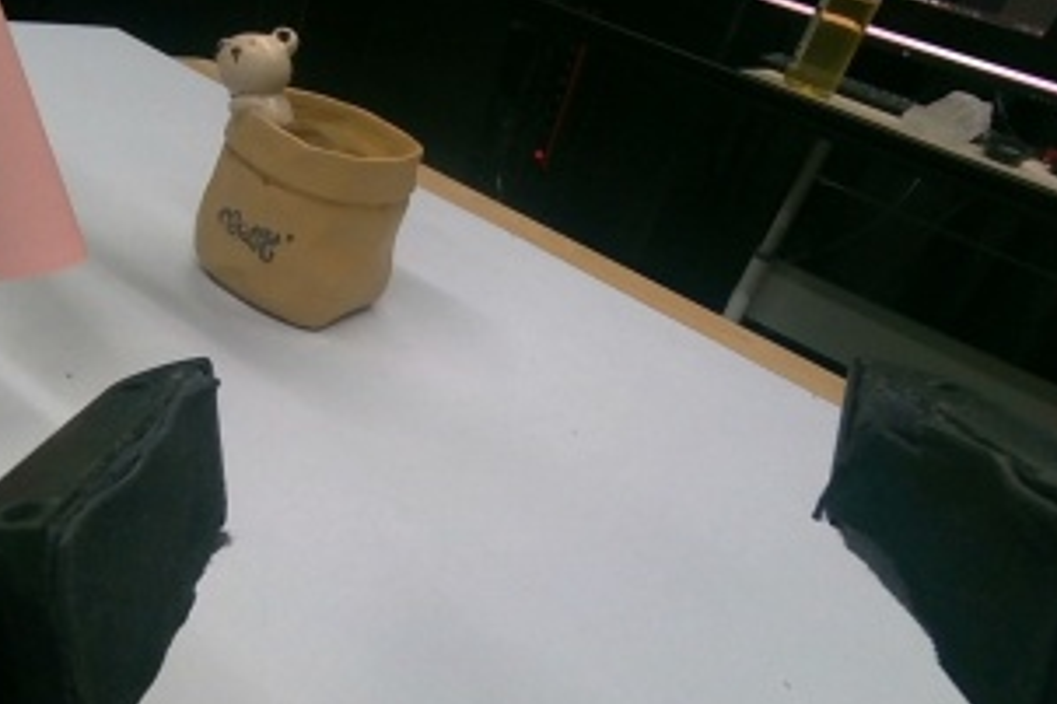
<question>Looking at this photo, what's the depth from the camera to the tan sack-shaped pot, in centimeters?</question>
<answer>28.2 centimetres</answer>
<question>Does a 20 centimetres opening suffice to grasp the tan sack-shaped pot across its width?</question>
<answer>yep</answer>
